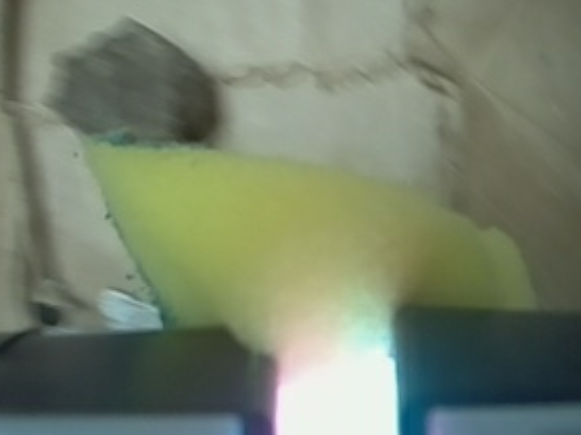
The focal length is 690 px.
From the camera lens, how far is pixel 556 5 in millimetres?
172

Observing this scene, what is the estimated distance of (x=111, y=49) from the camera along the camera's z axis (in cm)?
15.3

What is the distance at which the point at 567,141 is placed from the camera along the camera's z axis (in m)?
0.177

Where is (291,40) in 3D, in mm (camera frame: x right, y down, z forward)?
(0, -45, 173)

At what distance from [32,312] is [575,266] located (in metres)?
0.139

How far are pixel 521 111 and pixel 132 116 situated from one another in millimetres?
98

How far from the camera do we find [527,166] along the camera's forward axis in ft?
0.575

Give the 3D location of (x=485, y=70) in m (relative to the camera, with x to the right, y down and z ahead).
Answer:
(0.050, -0.037, 0.172)

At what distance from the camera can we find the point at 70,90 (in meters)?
0.153

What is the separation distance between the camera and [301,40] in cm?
17.3

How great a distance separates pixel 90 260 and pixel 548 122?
12.3 centimetres

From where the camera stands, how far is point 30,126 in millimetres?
175

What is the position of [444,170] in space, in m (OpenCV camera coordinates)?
(0.039, -0.012, 0.175)

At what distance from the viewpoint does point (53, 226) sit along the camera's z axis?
17.8 cm

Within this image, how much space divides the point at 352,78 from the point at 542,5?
0.175 feet

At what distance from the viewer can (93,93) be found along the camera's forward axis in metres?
0.152
